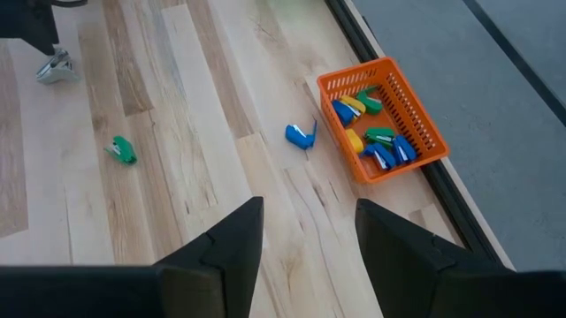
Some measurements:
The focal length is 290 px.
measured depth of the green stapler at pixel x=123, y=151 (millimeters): 363
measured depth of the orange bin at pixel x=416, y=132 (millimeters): 377
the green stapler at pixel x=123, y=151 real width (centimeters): 2.6
